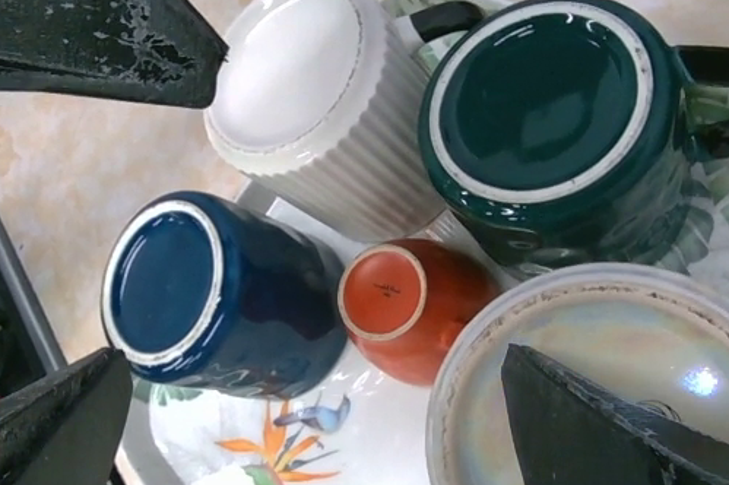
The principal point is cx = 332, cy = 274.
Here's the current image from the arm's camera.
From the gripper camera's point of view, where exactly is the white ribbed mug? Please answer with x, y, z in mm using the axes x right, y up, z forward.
[-7, 58, 227]
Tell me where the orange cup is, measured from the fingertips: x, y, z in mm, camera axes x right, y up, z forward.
[35, 16, 90]
